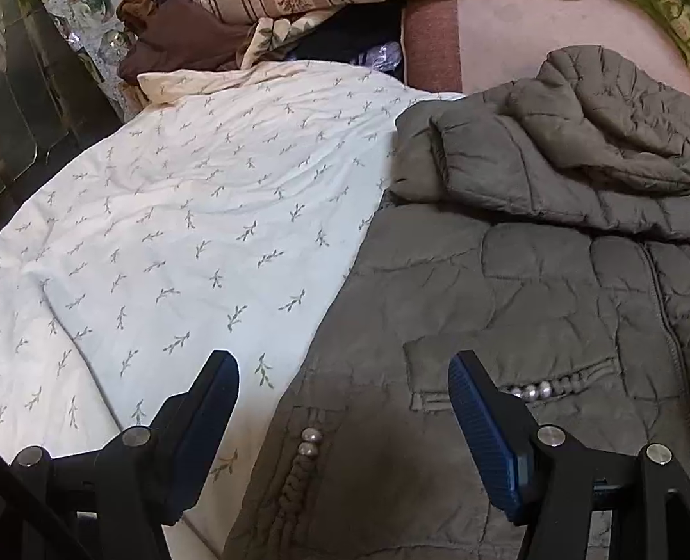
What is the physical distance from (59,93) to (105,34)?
0.212 metres

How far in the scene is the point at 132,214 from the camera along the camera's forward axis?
45.3cm

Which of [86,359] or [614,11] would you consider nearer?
[86,359]

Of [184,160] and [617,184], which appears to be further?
[184,160]

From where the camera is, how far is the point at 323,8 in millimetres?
643

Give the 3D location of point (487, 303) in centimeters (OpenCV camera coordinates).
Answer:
(10.2, 1.8, 27.1)

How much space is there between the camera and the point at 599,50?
1.133 ft

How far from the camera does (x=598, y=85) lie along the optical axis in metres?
0.323

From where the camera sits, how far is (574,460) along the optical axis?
0.065 meters

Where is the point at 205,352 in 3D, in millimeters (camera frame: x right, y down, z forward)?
(-110, 58, 295)

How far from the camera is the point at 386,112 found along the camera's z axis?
0.557 m

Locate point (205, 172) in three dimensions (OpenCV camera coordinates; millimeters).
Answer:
(-193, -147, 507)

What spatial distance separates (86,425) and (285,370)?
0.166 meters

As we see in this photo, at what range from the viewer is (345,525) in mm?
179

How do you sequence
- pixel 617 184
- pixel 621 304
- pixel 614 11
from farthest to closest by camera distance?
pixel 614 11, pixel 617 184, pixel 621 304

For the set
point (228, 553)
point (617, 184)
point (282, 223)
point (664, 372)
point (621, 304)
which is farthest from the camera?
point (282, 223)

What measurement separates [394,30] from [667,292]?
0.693 meters

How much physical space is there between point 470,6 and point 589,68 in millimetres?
342

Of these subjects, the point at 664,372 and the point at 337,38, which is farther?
the point at 337,38

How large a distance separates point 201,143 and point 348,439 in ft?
1.757

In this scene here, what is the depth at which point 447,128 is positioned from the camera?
1.111 feet

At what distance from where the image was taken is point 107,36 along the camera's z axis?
30.52 inches

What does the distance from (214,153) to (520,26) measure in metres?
0.564
